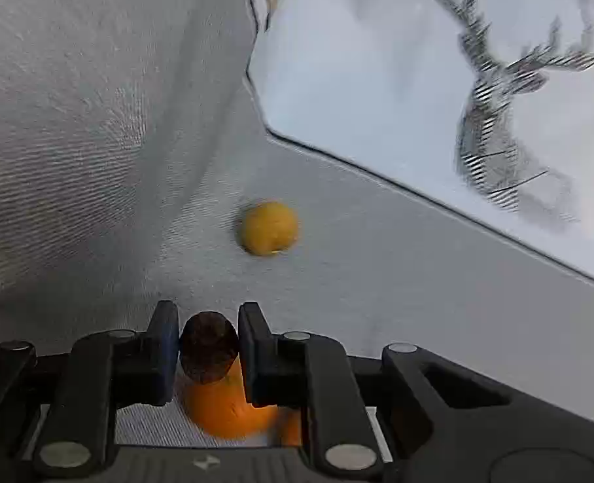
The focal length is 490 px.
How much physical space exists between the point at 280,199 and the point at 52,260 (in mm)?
170

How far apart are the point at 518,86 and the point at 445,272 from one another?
17.5cm

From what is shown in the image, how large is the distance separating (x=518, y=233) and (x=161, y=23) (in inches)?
11.18

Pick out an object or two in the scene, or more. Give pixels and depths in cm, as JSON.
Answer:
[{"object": "dark date", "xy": [209, 342], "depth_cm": 14.1}]

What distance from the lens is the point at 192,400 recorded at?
196mm

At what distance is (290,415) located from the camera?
213mm

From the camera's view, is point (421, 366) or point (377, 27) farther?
point (377, 27)

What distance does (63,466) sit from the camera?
5.5 cm

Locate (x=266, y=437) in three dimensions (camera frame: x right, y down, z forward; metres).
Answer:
(-0.011, 0.090, 0.211)

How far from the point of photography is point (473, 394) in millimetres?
81

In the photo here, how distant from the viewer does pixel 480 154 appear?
0.343 meters

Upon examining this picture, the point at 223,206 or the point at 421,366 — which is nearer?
the point at 421,366

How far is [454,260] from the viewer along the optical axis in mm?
297

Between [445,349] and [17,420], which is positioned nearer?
[17,420]

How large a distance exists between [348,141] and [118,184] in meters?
0.201

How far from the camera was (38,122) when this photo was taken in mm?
104

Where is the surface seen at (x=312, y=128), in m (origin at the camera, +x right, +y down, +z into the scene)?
(0.011, -0.072, 0.308)

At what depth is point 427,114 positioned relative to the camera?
0.342 meters
